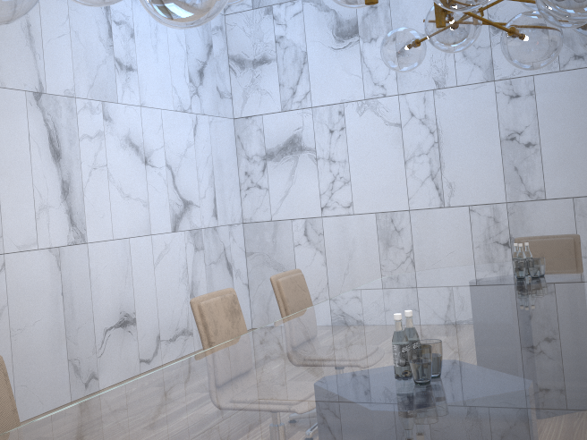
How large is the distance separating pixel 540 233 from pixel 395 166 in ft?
5.34

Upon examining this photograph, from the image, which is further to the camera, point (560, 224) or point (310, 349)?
point (560, 224)

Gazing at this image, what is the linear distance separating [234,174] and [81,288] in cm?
317

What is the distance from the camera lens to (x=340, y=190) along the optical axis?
29.3ft

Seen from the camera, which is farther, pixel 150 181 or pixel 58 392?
pixel 150 181

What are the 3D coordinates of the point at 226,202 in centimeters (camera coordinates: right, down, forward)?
(-77, -20, 907)

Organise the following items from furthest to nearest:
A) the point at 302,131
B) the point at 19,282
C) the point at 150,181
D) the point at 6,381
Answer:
the point at 302,131 → the point at 150,181 → the point at 19,282 → the point at 6,381

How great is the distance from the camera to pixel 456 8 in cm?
284

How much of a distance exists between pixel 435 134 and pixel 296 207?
1.77 meters

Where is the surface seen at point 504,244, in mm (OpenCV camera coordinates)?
(2136, 244, 8296)

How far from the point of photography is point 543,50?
3.75m

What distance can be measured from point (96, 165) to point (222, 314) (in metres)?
3.07

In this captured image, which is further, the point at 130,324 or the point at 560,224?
the point at 560,224

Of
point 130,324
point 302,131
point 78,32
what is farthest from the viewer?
point 302,131

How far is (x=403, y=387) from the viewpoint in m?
2.53

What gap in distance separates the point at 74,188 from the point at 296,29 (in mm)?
3650

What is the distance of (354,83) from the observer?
346 inches

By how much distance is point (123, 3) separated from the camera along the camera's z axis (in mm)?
7399

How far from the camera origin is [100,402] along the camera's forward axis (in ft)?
8.59

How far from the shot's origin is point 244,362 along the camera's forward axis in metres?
3.12

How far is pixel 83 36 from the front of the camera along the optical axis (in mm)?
6783

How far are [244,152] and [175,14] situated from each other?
7.19 meters

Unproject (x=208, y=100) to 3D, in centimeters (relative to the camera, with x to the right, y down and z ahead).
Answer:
(-96, -134, 882)
